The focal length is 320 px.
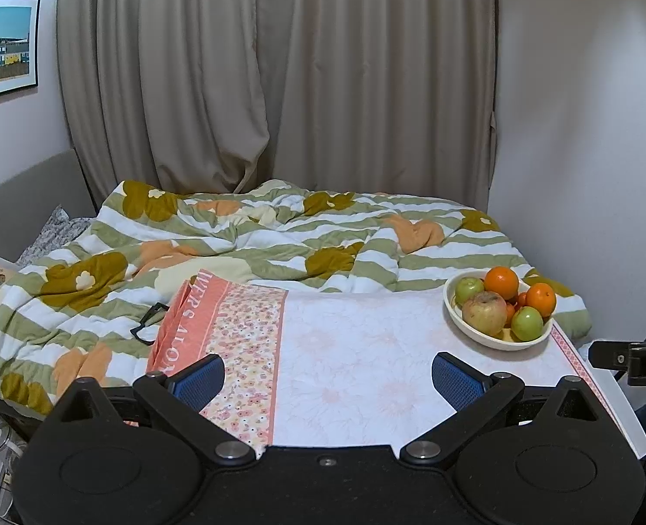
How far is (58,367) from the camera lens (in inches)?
23.29

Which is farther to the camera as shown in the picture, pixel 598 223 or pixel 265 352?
pixel 598 223

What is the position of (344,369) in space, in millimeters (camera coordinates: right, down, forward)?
(29, 141, 415)

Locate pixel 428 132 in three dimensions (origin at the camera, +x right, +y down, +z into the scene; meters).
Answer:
(0.520, -0.652, 1.463)

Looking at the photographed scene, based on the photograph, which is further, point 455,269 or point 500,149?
point 500,149

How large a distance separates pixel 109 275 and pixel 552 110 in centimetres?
167.1

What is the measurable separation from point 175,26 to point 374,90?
96.3 cm

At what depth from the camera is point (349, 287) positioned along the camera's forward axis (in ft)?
2.67

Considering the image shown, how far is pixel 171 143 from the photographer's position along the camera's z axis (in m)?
1.32

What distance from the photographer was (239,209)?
1232 mm

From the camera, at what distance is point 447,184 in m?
1.62

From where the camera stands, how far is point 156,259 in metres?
0.94

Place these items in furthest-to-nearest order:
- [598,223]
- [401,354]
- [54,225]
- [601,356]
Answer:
[54,225] > [598,223] > [401,354] > [601,356]

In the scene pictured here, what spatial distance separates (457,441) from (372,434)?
12.14 inches

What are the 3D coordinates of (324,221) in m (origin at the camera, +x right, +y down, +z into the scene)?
(0.006, -0.156, 1.215)

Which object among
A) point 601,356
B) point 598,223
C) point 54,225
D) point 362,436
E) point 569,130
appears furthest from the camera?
point 54,225

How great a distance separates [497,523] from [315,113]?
5.207ft

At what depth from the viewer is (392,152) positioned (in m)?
1.52

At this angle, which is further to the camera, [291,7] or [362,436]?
[291,7]

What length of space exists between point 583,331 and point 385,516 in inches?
34.75

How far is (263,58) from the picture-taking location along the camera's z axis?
4.106ft

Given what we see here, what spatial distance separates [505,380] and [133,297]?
0.93 meters

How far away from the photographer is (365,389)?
0.38 m
